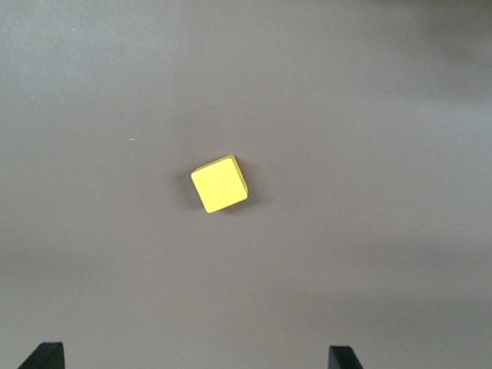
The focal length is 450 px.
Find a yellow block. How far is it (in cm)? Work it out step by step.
Location: (219, 183)
Endpoints: (198, 194), (243, 175)
Size in pixels = sqrt((243 - 198)^2 + (194 - 175)^2) = 49 px
Physical size ≈ 5.4 cm
Depth = focal length * physical size / size in pixels = 450 * 5.4 / 49 = 49.6 cm
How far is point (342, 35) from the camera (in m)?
0.509
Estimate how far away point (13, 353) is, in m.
0.606
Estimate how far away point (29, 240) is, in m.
0.575
